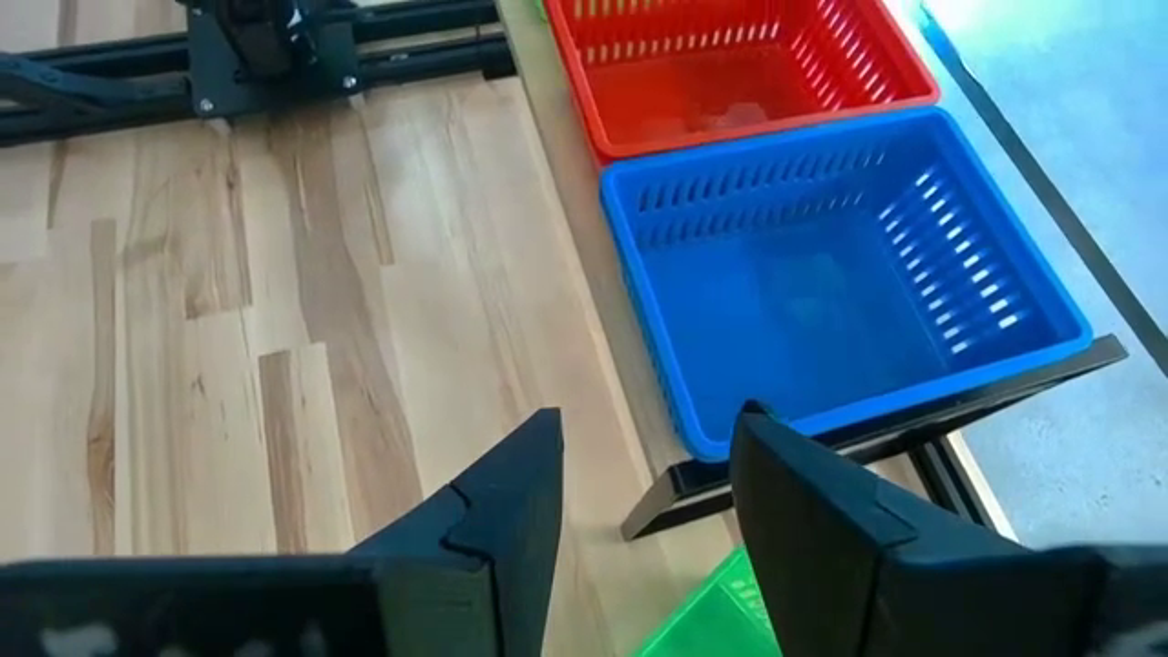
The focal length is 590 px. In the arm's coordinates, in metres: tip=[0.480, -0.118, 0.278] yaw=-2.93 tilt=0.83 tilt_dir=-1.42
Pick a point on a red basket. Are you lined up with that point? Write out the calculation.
Red basket: at (696, 72)
Where the gripper would land if it went straight down: (585, 567)
Error right in the picture ~ 0.063 m
Error up in the picture ~ 0.289 m
Picture right, in the arm's axes = (cos(yaw), sin(yaw)) = (cos(-2.93), sin(-2.93)) = (-0.978, -0.210)
Picture up, in the arm's axes = (-sin(yaw), cos(yaw)) = (0.210, -0.978)
Move = error right * picture right + error up * picture up = 0.063 * (-0.978, -0.210) + 0.289 * (0.210, -0.978) = (-0.001, -0.296) m
New position = tip + move = (0.480, -0.118) + (-0.001, -0.296) = (0.479, -0.414) m
Distance to move = sqrt((-0.001)**2 + (-0.296)**2) = 0.296 m
Lined up (within 0.02 m)? 0.296 >= 0.02, so no
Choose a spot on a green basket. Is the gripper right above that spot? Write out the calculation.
Green basket: at (719, 626)
Where the gripper would land if it went straight down: (585, 567)
Error right in the picture ~ 0.081 m
Error up in the picture ~ -0.034 m
Picture right, in the arm's axes = (cos(yaw), sin(yaw)) = (cos(-2.93), sin(-2.93)) = (-0.978, -0.210)
Picture up, in the arm's axes = (-sin(yaw), cos(yaw)) = (0.210, -0.978)
Move = error right * picture right + error up * picture up = 0.081 * (-0.978, -0.210) + (-0.034) * (0.210, -0.978) = (-0.086, 0.016) m
New position = tip + move = (0.480, -0.118) + (-0.086, 0.016) = (0.394, -0.102) m
Distance to move = sqrt((-0.086)**2 + 0.016**2) = 0.087 m
Lined up (within 0.02 m)? 0.087 >= 0.02, so no
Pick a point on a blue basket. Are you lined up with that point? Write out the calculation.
Blue basket: at (845, 289)
Where the gripper would land if it went straight down: (585, 567)
Error right in the picture ~ 0.126 m
Error up in the picture ~ 0.122 m
Picture right, in the arm's axes = (cos(yaw), sin(yaw)) = (cos(-2.93), sin(-2.93)) = (-0.978, -0.210)
Picture up, in the arm's axes = (-sin(yaw), cos(yaw)) = (0.210, -0.978)
Move = error right * picture right + error up * picture up = 0.126 * (-0.978, -0.210) + 0.122 * (0.210, -0.978) = (-0.098, -0.146) m
New position = tip + move = (0.480, -0.118) + (-0.098, -0.146) = (0.382, -0.264) m
Distance to move = sqrt((-0.098)**2 + (-0.146)**2) = 0.176 m
Lined up (within 0.02 m)? 0.176 >= 0.02, so no
